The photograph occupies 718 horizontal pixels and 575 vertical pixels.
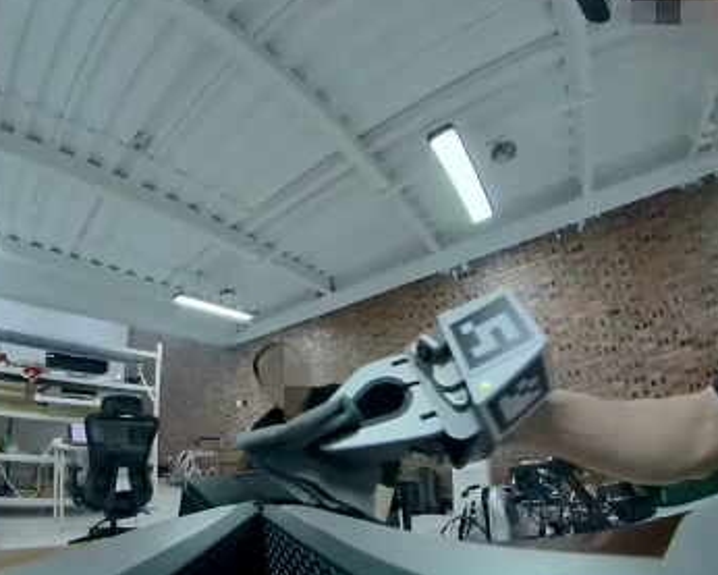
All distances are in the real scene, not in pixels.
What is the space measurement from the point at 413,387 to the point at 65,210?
130.53 inches

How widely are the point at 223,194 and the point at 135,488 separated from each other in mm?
2433

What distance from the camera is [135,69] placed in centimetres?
140.4

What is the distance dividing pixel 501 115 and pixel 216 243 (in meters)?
2.639

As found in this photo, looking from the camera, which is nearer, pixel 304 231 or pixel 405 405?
pixel 405 405

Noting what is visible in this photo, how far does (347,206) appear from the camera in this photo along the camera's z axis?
10.009ft

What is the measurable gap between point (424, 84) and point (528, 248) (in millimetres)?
1998

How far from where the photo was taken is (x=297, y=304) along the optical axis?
472.8cm

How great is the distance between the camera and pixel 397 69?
1.912m

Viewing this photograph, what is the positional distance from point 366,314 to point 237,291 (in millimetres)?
1839

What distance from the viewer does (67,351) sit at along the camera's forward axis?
2361 millimetres

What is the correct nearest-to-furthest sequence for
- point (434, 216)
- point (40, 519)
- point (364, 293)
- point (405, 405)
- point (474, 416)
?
point (474, 416) < point (405, 405) < point (40, 519) < point (434, 216) < point (364, 293)

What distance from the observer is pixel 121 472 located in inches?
52.98

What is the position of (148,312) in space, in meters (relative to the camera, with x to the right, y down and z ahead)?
(-2.800, 0.255, 3.587)

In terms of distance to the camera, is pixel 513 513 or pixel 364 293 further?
pixel 364 293

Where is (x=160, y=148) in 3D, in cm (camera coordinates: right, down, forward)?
(-136.1, -108.9, 195.2)

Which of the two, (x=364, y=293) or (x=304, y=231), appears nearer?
(x=304, y=231)

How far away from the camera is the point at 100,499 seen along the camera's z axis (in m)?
1.173

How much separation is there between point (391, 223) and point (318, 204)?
2.725ft

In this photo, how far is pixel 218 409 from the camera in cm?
458.8

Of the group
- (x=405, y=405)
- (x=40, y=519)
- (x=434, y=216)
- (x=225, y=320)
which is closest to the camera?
(x=405, y=405)

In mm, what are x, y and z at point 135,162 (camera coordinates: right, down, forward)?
(-1610, -1039, 1973)

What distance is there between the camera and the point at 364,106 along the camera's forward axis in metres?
2.126
